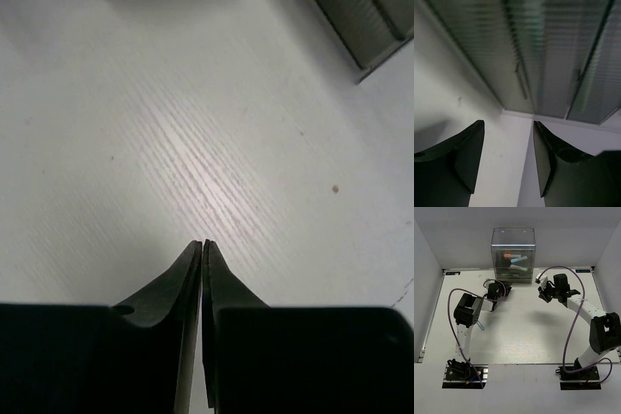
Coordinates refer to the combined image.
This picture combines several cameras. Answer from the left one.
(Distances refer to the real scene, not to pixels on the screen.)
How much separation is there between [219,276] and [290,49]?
0.843 ft

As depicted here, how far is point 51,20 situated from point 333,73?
9.43 inches

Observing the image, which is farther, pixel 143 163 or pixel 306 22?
pixel 306 22

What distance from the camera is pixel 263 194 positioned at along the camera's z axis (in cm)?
28.1

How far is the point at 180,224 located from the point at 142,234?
31mm

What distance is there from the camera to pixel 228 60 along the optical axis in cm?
28.6

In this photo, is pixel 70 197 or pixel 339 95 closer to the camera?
pixel 70 197

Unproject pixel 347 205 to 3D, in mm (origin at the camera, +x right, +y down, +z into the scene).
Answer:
(121, -2, 287)

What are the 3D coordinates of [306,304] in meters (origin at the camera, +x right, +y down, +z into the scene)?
(0.083, 0.082, 0.278)

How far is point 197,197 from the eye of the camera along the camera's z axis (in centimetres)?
27.6

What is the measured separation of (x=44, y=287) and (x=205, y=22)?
25.3cm

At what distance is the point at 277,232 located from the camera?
0.280 meters

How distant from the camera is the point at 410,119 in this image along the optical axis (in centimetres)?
29.8

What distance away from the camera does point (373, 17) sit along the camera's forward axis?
25.1 centimetres

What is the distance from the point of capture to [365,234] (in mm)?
287

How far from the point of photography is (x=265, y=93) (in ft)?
0.942
